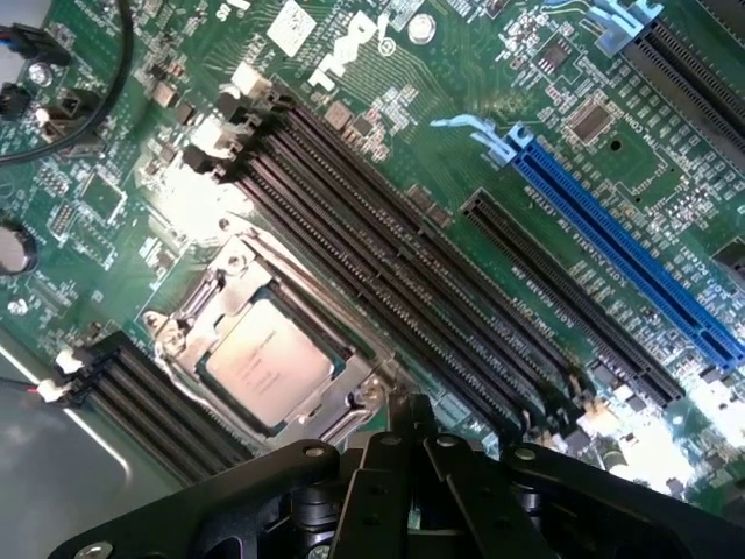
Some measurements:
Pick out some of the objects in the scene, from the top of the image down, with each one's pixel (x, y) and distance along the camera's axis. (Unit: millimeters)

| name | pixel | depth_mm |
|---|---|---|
| black PCIe slot | [681, 76] | 118 |
| blue PCIe slot | [520, 149] | 126 |
| black PCIe slot | [317, 181] | 154 |
| black PCIe slot | [364, 184] | 151 |
| black PCIe slot | [319, 216] | 160 |
| green computer motherboard | [120, 234] | 183 |
| black PCIe slot | [378, 303] | 161 |
| black PCIe slot | [637, 367] | 142 |
| black RAM slot | [128, 388] | 199 |

